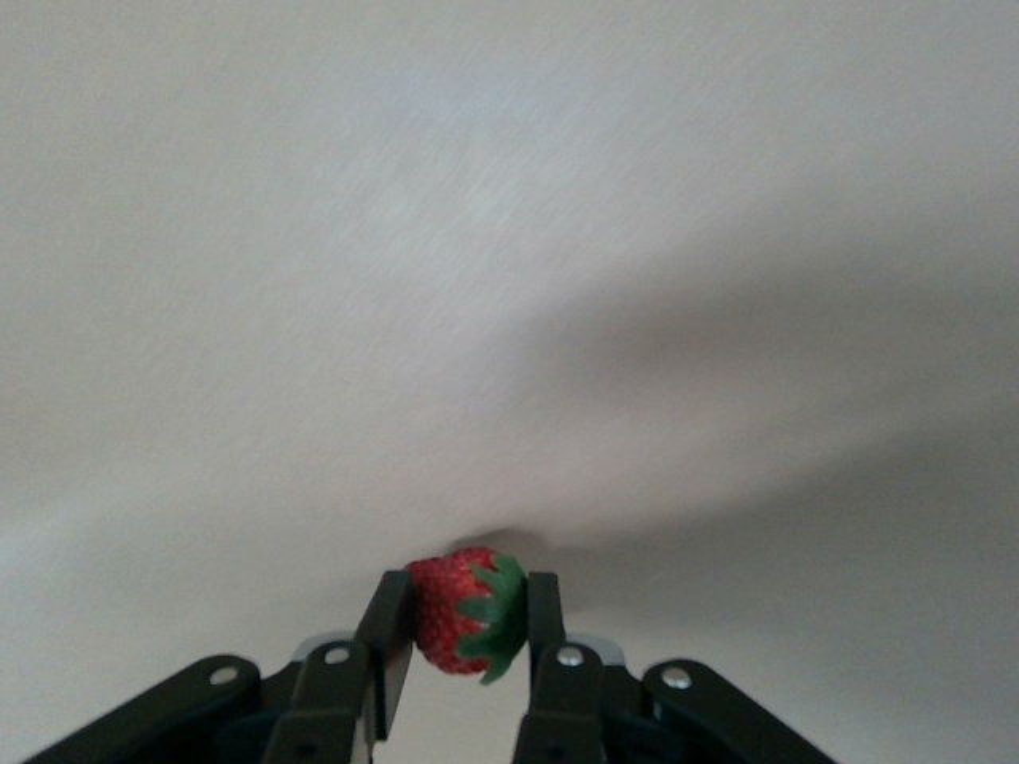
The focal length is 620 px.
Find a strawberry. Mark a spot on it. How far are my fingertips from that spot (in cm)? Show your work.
Where the fingertips would meet: pixel (472, 608), depth ≈ 16.4 cm
Strawberry: pixel (468, 589), depth ≈ 14.3 cm
Forward = object depth − fingertip depth = 14.3 − 16.4 = -2.1 cm
Right of the fingertips ≈ 0.0 cm
Down from the fingertips ≈ -1.2 cm
Straight-line distance = √(forward² + right² + down²) = √((-2.1)² + 0.0² + (-1.2)²) = 2.4 cm
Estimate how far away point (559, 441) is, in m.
0.174
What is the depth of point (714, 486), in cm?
16.7
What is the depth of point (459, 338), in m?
0.175
